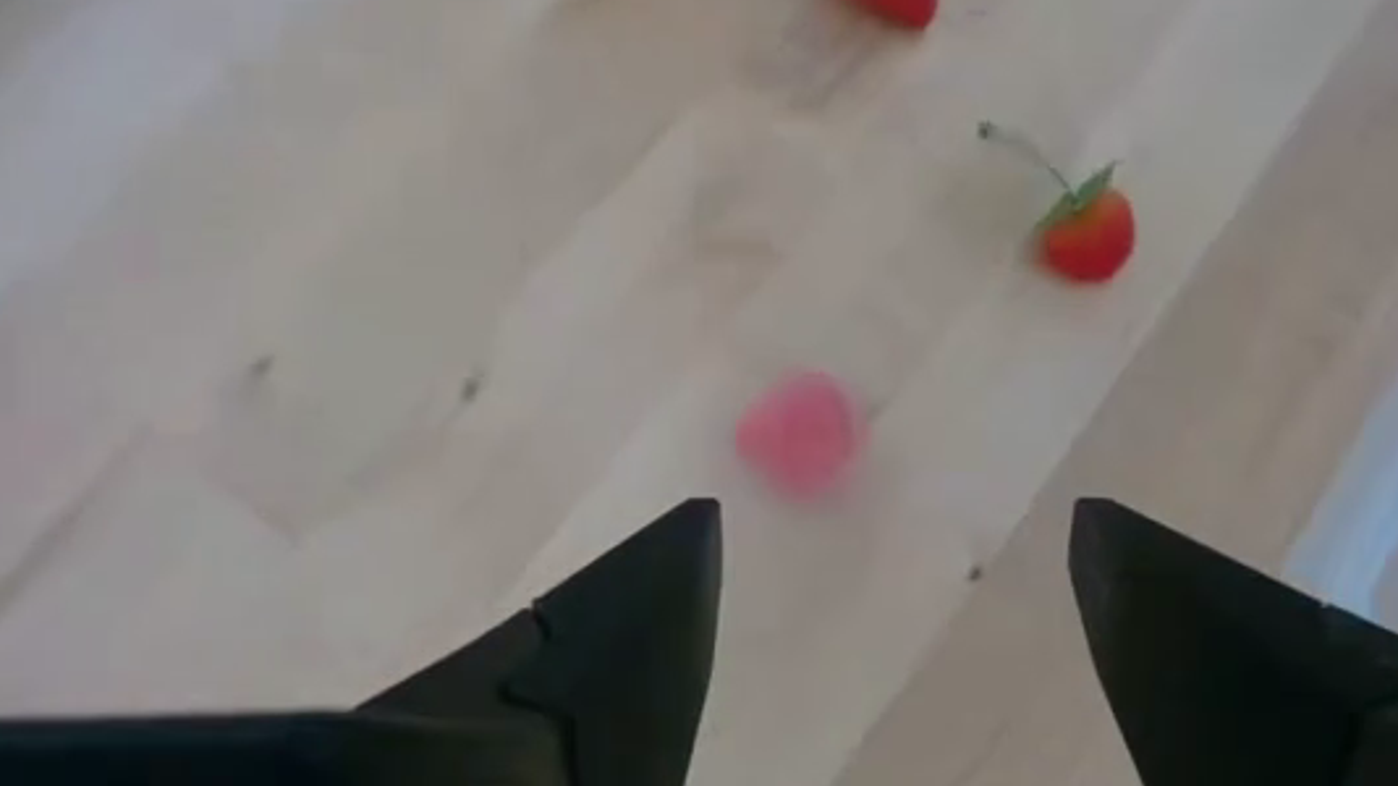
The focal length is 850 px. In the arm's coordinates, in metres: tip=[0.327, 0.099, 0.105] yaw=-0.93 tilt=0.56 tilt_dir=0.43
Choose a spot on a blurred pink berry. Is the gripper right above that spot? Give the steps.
Blurred pink berry: at (799, 430)
Where the gripper would land: (810, 554)
Error right in the image ~ -0.005 m
Error up in the image ~ 0.029 m
Image right, in the arm's axes = (cos(yaw), sin(yaw)) = (cos(-0.93), sin(-0.93)) = (0.598, -0.802)
Image up, in the arm's axes = (-sin(yaw), cos(yaw)) = (0.802, 0.598)
Move = error right * image right + error up * image up = -0.005 * (0.598, -0.802) + 0.029 * (0.802, 0.598) = (0.020, 0.021) m
Target = tip + move = (0.327, 0.099) + (0.020, 0.021) = (0.347, 0.120) m
Length of the move = sqrt(0.020**2 + 0.021**2) = 0.029 m
Lined up (within 0.02 m)? 0.029 >= 0.02, so no
